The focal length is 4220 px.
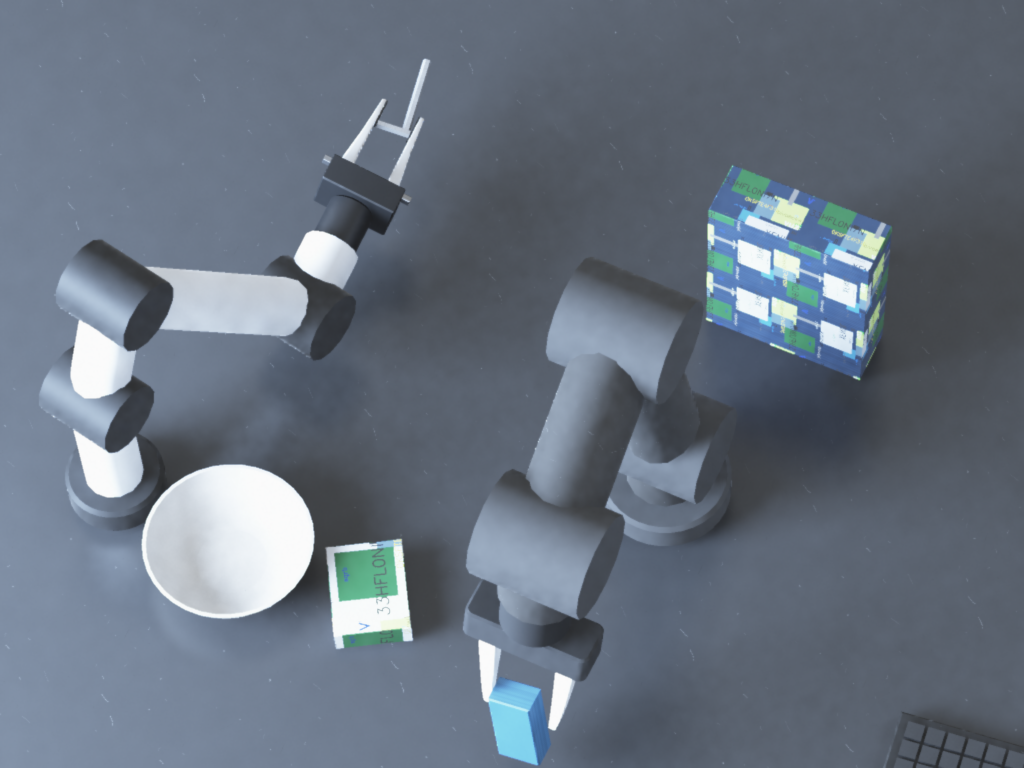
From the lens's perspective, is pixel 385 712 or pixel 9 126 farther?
pixel 9 126

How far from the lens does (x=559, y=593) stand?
3523 millimetres

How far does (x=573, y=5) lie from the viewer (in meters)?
4.267

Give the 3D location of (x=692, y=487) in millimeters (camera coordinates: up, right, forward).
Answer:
(-95, 165, 3858)

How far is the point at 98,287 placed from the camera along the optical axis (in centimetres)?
373.9

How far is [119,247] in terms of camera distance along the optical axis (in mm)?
4144

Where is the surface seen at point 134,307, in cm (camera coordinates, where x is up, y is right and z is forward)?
(6.8, -33.3, 372.7)

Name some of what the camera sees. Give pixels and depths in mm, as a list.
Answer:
- hex key (412, 105): 4110 mm
- block (519, 721): 3769 mm

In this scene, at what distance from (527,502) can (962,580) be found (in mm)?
580

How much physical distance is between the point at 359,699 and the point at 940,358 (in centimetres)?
65.6

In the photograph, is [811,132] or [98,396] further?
[811,132]

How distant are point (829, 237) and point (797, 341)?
0.581 feet

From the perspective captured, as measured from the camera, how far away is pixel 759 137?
4.183 meters

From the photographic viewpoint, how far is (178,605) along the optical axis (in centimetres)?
394.9

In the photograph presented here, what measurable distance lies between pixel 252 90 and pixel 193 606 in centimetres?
59.0

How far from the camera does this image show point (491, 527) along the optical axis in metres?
3.528

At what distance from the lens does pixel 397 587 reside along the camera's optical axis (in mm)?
3921
